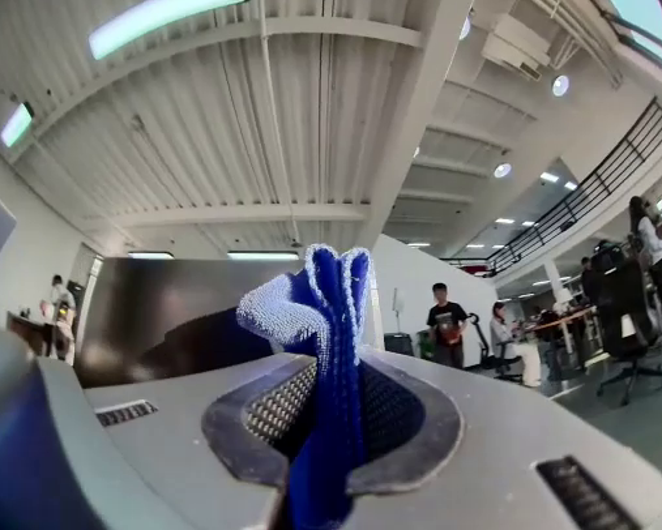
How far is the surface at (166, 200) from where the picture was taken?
88.4 in.
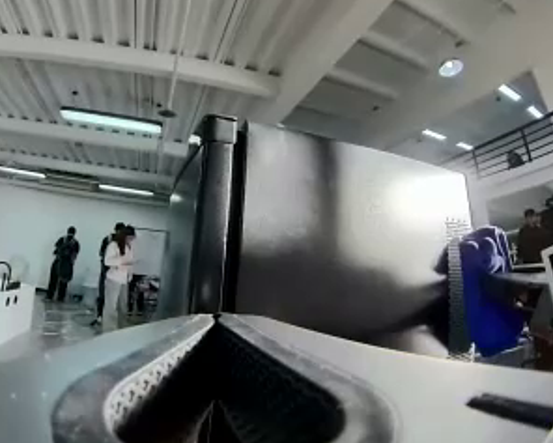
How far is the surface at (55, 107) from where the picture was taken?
107.0 in.
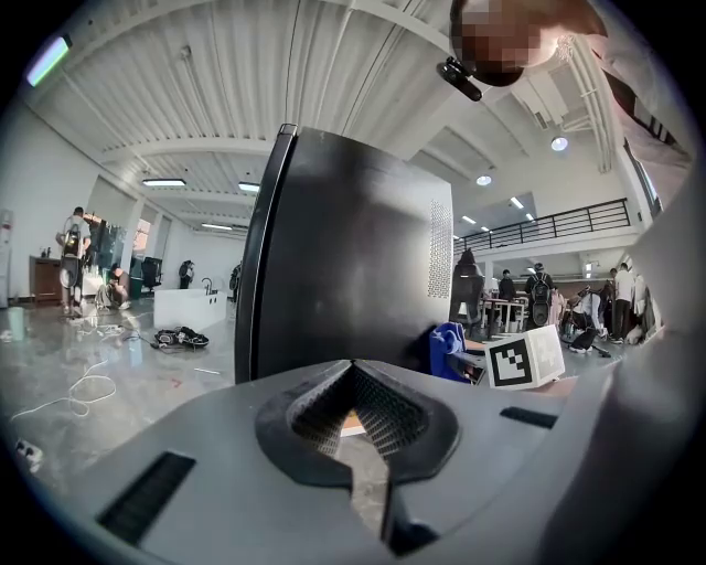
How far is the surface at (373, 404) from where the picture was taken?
3.3 in.
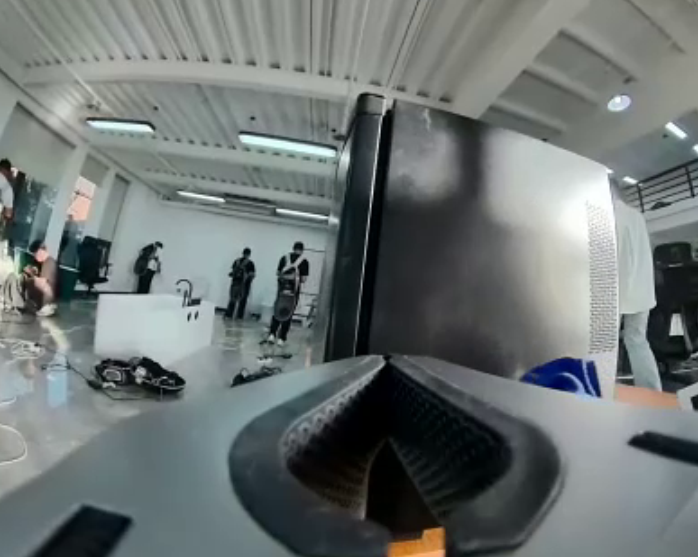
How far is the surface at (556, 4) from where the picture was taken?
30.7 in.
